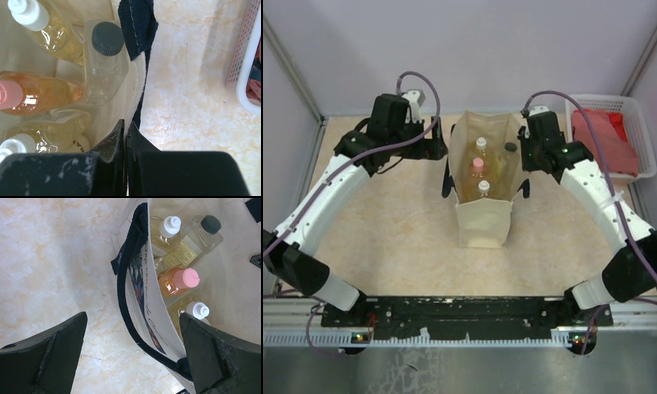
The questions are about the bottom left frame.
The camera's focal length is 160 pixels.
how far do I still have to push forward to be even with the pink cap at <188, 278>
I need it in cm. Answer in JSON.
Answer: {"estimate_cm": 9.7}
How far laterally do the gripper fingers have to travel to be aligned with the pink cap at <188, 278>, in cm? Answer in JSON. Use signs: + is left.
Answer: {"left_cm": -8.4}
